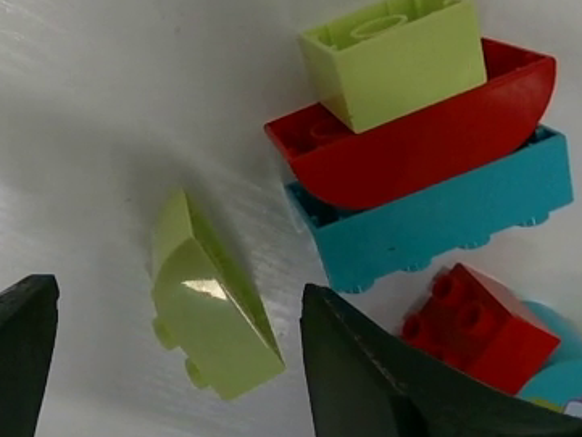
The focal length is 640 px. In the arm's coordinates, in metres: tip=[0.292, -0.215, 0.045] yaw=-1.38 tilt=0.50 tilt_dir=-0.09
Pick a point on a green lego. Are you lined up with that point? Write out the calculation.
Green lego: at (402, 54)
Going straight down, the gripper lands at: (172, 288)
Error right in the image: about 0.049 m
Error up in the image: about 0.055 m
Image right, in the arm's axes = (cos(yaw), sin(yaw)) = (cos(-1.38), sin(-1.38)) = (0.190, -0.982)
Image up, in the arm's axes = (-sin(yaw), cos(yaw)) = (0.982, 0.190)
Move = error right * image right + error up * image up = 0.049 * (0.190, -0.982) + 0.055 * (0.982, 0.190) = (0.063, -0.038) m
New position = tip + move = (0.292, -0.215) + (0.063, -0.038) = (0.355, -0.253) m
Length of the move = sqrt(0.063^2 + (-0.038)^2) = 0.074 m
Lined up (within 0.02 m)? 0.074 >= 0.02, so no
